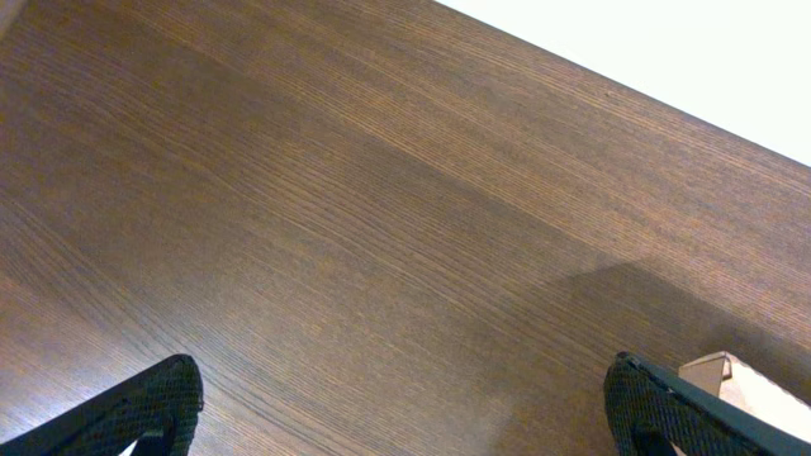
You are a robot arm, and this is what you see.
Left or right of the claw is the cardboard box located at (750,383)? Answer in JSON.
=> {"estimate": "right"}
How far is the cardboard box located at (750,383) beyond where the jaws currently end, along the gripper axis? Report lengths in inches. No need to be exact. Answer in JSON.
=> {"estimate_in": 5}
